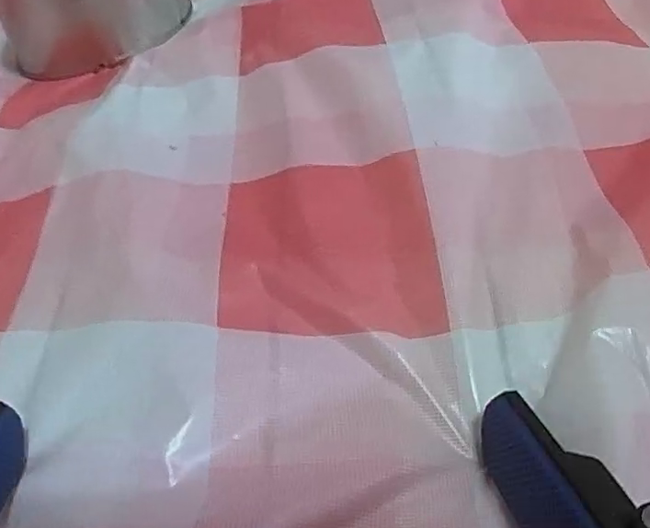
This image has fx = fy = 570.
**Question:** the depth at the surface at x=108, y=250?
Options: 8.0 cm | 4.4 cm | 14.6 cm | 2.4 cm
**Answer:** 14.6 cm

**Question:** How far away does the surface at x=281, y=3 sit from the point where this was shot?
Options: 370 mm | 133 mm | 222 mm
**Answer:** 222 mm

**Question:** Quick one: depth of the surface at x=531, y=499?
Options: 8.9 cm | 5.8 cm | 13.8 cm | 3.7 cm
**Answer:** 8.9 cm

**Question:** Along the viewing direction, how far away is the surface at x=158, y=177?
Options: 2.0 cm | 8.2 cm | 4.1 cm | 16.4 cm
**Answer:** 16.4 cm

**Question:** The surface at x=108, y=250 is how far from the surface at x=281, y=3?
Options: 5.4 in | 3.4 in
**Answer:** 5.4 in

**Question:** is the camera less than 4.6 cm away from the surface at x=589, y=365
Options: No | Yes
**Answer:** No

